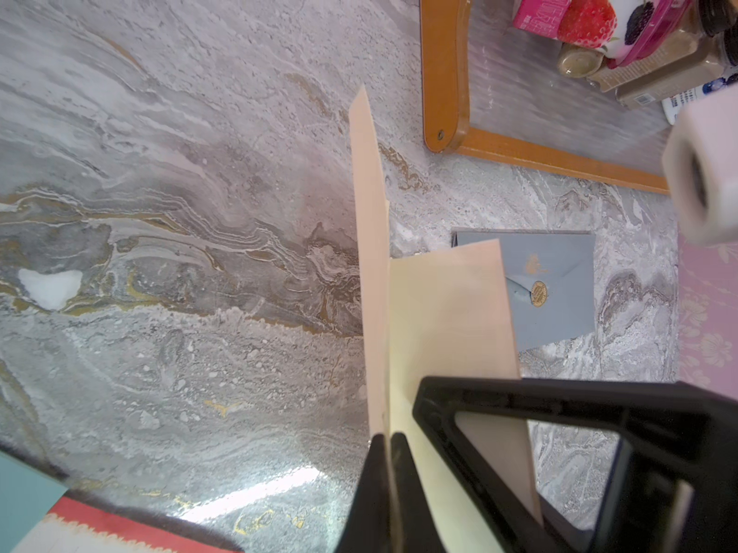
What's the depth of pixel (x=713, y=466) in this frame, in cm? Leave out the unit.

5.6

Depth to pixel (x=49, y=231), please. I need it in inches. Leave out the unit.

6.1

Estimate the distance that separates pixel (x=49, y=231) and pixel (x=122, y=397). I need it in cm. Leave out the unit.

8.2

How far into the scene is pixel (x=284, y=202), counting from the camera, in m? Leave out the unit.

0.199

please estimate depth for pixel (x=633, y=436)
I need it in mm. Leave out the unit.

67

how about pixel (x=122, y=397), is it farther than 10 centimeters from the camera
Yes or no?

Yes

